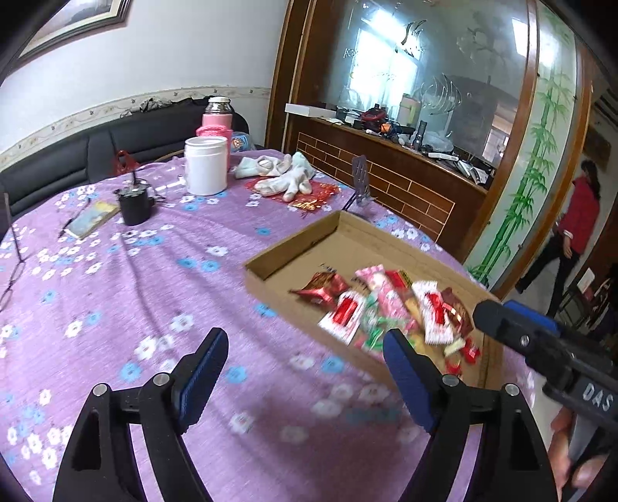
The distance between the lens and the spot at pixel (393, 82) is 893 millimetres.
The distance between the lens and the spot at pixel (314, 111) is 1115 millimetres.
With the spot at pixel (288, 396) set to zero depth, the spot at pixel (313, 80) sits at 983 millimetres.
